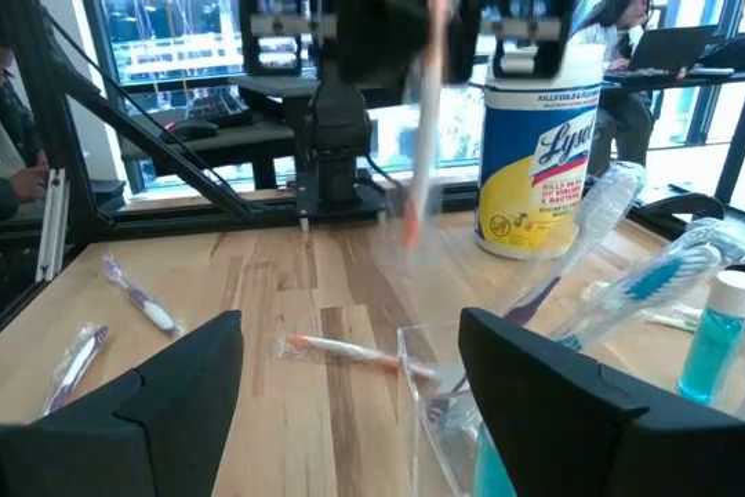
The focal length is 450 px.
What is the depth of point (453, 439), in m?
0.285
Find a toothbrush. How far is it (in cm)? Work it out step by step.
Location: (658, 283)
Endpoints: (625, 276), (642, 308)
Apparent size = √((642 - 625)² + (308 - 276)²) = 36 px
Physical size ≈ 1.3 cm
Depth = focal length × physical size / apparent size = 450 × 1.3 / 36 = 16.2 cm
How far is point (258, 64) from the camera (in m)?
0.265
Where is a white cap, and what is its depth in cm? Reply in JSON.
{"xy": [723, 289], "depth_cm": 26.4}
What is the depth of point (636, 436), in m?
0.056
